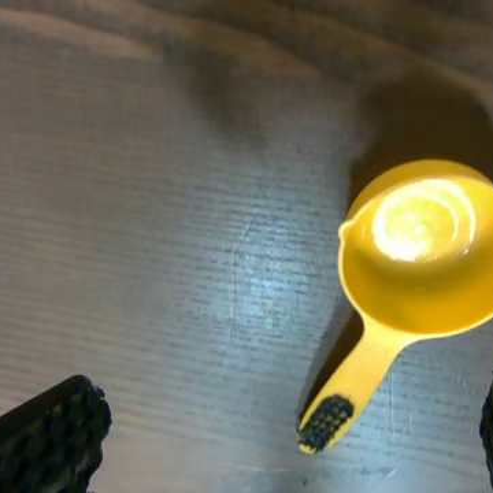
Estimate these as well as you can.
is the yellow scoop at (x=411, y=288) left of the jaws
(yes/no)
no
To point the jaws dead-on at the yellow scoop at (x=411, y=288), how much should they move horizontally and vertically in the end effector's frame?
You'd move 5 cm to the right and 2 cm down.
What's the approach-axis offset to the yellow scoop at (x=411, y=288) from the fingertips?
About 8 cm, forward only.
